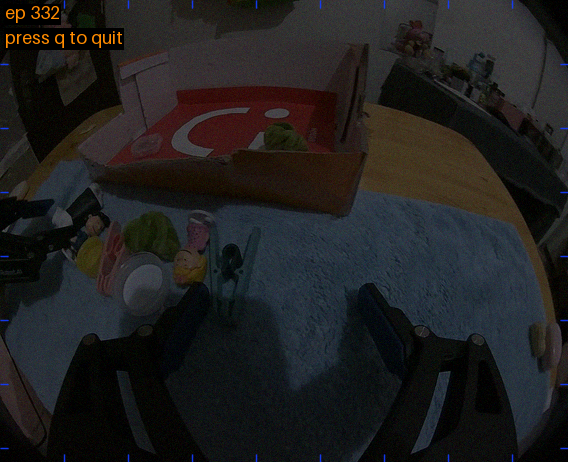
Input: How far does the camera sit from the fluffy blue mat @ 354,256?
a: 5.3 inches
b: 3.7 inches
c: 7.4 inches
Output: a: 5.3 inches
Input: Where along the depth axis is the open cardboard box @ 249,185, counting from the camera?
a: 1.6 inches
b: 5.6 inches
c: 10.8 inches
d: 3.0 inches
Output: b: 5.6 inches
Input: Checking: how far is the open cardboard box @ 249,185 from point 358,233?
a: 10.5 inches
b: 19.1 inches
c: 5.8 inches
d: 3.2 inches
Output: d: 3.2 inches
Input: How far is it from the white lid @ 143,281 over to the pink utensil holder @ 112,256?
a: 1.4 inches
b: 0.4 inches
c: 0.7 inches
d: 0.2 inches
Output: a: 1.4 inches
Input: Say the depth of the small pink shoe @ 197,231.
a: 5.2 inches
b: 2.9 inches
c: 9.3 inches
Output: a: 5.2 inches
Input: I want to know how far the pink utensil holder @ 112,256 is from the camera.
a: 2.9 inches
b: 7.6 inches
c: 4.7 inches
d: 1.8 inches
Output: c: 4.7 inches
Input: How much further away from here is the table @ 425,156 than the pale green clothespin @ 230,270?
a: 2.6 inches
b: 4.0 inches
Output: b: 4.0 inches
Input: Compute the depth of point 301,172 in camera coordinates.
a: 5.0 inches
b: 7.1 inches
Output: a: 5.0 inches
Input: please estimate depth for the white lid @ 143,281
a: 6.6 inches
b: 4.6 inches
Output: b: 4.6 inches
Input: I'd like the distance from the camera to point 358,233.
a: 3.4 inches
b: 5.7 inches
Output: b: 5.7 inches
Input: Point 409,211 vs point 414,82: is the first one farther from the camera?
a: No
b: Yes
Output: a: No
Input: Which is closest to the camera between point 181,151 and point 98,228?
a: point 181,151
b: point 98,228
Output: b: point 98,228
